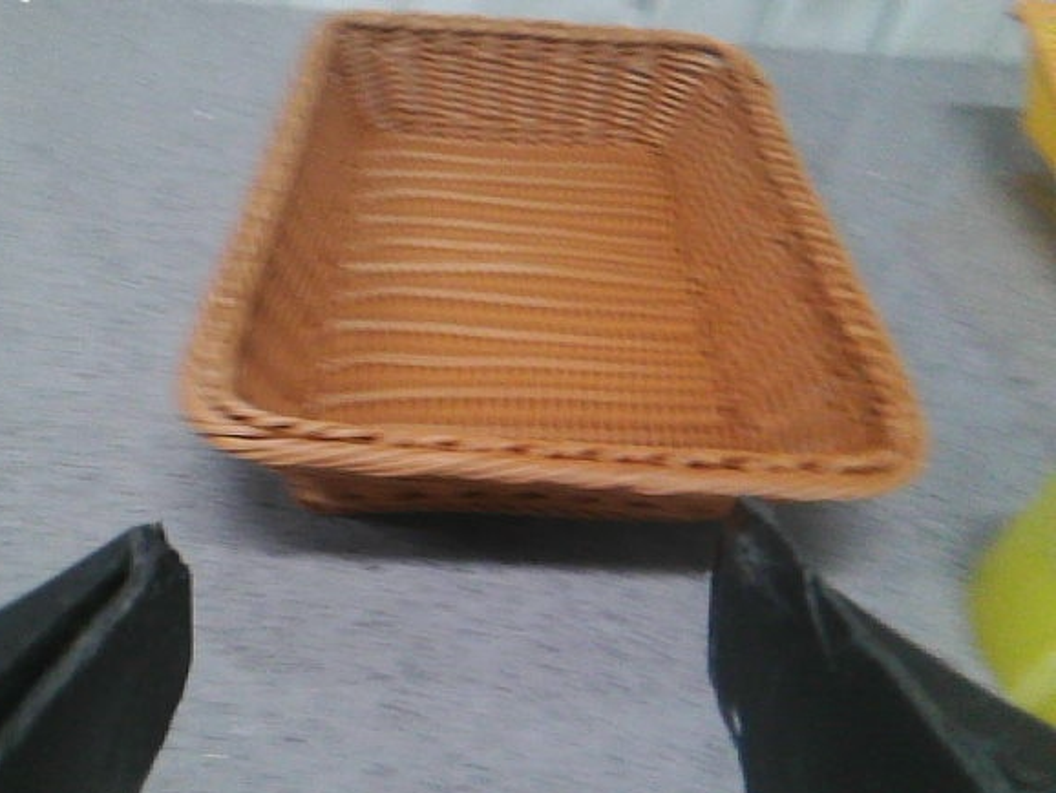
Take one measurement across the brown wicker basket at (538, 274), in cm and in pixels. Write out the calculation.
Actual size ≈ 24.1 cm
Edge pixels: (224, 260), (854, 272)
Size in pixels = sqrt((854 - 224)^2 + (272 - 260)^2) = 630 px
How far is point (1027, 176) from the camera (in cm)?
57.6
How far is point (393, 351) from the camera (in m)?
0.38
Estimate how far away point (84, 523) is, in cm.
31.6
